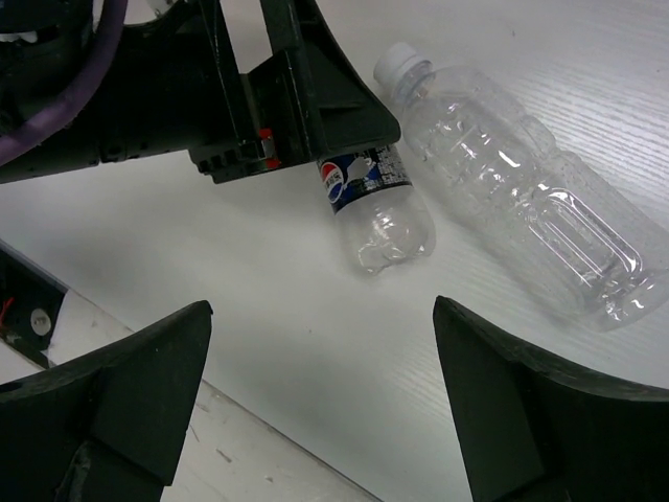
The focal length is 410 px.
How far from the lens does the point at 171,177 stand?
0.373 metres

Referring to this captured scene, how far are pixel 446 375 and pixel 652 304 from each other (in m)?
0.196

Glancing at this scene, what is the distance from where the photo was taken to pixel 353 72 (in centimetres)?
21.2

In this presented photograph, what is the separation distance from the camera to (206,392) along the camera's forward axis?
0.374 meters

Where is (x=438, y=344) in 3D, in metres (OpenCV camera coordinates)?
(0.036, 0.032, 0.144)

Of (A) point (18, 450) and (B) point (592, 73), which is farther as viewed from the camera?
(B) point (592, 73)

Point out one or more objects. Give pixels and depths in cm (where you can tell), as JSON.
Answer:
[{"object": "clear bottle", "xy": [523, 199]}, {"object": "dark-label bottle", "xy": [378, 204], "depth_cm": 24.5}]

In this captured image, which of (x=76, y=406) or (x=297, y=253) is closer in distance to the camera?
(x=76, y=406)

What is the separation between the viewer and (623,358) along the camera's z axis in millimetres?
258

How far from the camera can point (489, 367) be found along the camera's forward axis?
9.6 centimetres

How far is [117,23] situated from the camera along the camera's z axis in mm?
124

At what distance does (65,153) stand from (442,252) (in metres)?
0.228

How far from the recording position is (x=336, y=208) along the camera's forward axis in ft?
0.872

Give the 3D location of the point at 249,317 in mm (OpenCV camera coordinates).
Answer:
(-74, 54, 353)

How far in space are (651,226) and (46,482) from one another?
0.304 metres

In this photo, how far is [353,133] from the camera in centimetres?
21.9

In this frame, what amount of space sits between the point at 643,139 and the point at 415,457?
263 mm

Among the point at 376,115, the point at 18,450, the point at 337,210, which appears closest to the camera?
the point at 18,450
